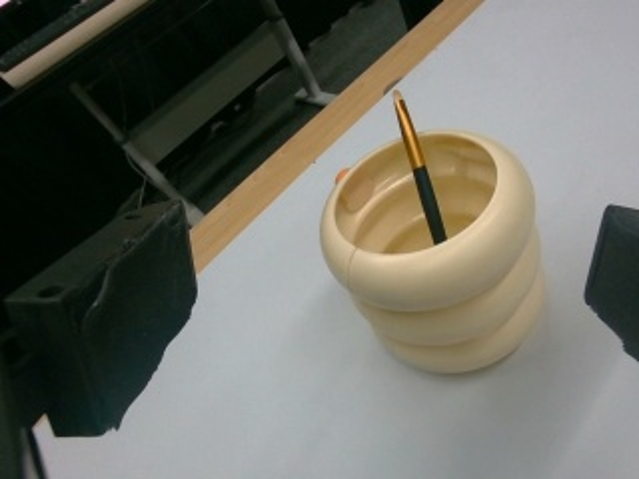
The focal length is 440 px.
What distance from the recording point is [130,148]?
1618 mm

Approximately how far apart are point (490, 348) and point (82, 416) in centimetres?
18.9

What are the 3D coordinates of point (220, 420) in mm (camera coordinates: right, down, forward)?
(-62, 116, 283)

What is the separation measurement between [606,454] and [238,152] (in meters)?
1.987

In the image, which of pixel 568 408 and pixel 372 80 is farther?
pixel 372 80

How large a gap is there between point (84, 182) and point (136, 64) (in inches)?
22.88

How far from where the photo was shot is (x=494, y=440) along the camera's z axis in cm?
20.4

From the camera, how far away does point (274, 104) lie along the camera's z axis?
2228 millimetres

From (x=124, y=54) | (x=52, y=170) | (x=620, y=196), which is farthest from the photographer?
(x=52, y=170)

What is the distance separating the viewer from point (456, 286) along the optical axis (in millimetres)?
173

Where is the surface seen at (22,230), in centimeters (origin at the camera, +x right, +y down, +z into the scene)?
(-117.4, -3.6, 183.4)

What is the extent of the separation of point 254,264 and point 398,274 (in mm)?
214

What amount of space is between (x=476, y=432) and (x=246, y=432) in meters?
0.138

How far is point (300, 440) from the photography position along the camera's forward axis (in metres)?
0.250

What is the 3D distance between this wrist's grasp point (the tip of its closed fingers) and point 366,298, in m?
0.085

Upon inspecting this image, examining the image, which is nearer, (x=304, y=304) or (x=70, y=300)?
(x=70, y=300)

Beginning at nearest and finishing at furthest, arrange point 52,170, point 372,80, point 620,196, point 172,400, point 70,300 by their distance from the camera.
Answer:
point 70,300 < point 620,196 < point 172,400 < point 372,80 < point 52,170

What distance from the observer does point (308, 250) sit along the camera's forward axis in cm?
35.5

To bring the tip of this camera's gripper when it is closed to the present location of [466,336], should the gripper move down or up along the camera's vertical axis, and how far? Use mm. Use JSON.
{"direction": "down", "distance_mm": 43}

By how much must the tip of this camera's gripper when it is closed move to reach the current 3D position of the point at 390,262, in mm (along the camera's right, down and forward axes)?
(9, 7, 67)

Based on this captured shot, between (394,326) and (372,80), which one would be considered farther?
(372,80)

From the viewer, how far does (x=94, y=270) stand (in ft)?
0.228

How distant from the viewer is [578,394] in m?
0.199

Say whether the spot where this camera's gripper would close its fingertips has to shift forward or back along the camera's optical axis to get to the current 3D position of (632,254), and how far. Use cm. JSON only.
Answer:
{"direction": "back", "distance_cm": 3.5}

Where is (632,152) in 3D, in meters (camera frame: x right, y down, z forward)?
(0.213, -0.059, 0.275)

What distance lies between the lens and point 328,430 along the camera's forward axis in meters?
0.246

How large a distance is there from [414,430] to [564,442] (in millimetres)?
72
